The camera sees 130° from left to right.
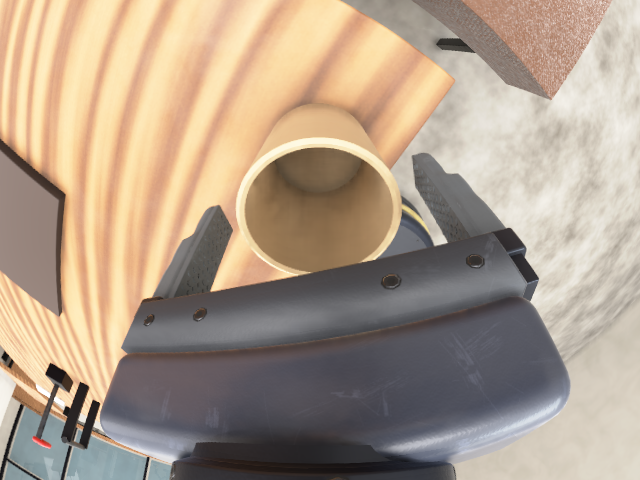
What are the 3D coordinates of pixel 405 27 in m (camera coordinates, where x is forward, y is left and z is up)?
(0.680, -0.269, 0.670)

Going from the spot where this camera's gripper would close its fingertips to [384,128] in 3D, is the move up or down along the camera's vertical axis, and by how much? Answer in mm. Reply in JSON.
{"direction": "up", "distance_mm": 54}

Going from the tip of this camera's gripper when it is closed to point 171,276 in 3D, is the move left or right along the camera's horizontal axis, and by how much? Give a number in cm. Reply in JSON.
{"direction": "left", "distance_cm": 6.2}

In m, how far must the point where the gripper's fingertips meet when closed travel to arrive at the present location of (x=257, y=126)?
0.075

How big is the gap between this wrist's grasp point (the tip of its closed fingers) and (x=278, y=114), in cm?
7.1

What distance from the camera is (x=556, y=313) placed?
172.4 centimetres

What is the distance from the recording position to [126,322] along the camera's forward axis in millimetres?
343

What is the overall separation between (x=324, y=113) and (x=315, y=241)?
0.243 ft

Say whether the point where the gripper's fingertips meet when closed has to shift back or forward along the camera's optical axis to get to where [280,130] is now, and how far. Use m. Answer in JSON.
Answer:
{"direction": "back", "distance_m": 0.022}

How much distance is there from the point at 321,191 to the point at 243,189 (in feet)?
0.340

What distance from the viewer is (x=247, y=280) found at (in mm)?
280

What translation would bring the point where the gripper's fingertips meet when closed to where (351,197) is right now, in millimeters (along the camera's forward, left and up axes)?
(35, -24, 3)

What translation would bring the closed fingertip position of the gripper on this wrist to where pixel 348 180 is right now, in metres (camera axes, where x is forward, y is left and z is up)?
(0.052, -0.024, 0.019)

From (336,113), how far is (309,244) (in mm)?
78

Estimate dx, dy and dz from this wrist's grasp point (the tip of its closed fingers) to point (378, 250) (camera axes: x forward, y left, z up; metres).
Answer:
(-0.016, -0.032, -0.031)

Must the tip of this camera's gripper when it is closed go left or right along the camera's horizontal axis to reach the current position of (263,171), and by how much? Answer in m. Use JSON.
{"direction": "left", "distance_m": 0.031}

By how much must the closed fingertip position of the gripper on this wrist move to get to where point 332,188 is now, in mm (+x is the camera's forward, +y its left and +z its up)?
(56, -12, 13)

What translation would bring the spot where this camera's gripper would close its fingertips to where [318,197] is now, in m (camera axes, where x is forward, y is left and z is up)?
(0.052, -0.001, 0.006)

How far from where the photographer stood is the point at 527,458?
2287mm

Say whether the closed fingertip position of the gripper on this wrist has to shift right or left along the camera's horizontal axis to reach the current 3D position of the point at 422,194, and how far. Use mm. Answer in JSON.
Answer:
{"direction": "right", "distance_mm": 54}
